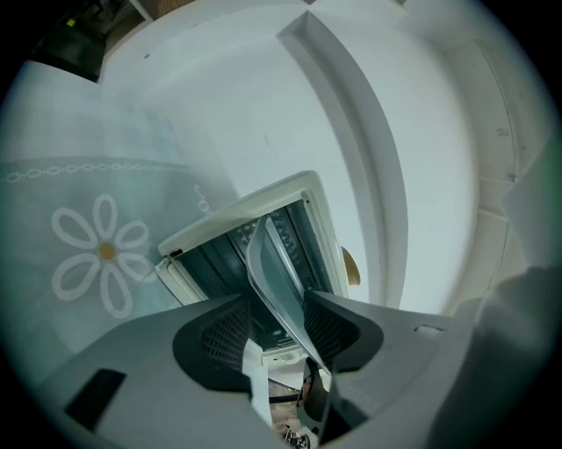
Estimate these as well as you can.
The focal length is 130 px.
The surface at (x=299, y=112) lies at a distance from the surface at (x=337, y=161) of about 10.0 inches.
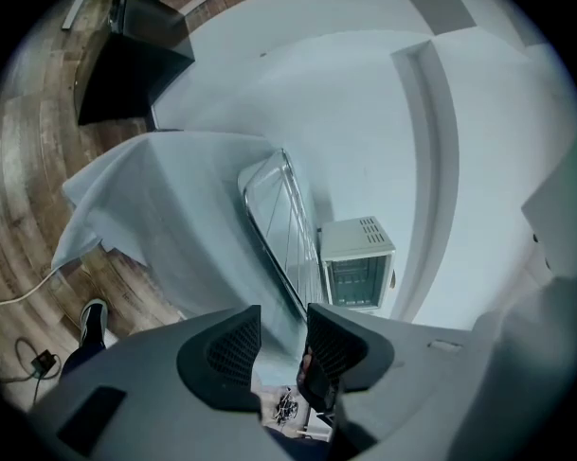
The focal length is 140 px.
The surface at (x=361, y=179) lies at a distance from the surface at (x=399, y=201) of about 9.1 inches.
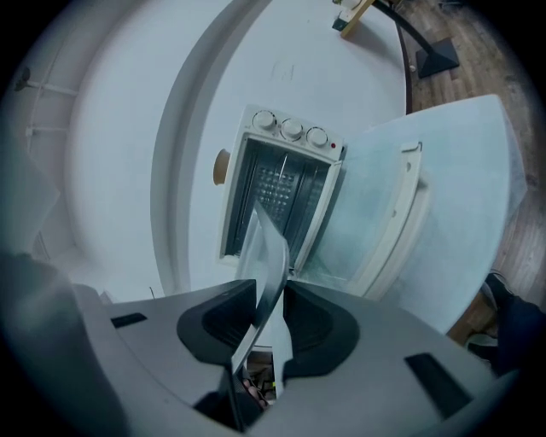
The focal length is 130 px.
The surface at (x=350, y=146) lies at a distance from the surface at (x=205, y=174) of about 24.6 inches.
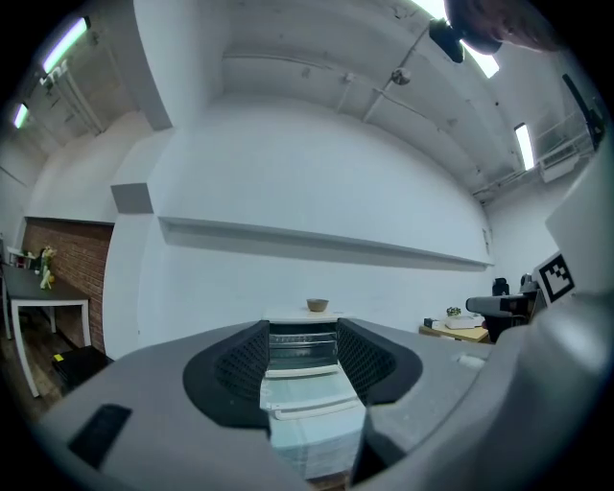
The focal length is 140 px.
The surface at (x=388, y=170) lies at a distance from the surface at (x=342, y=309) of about 52.5 inches.
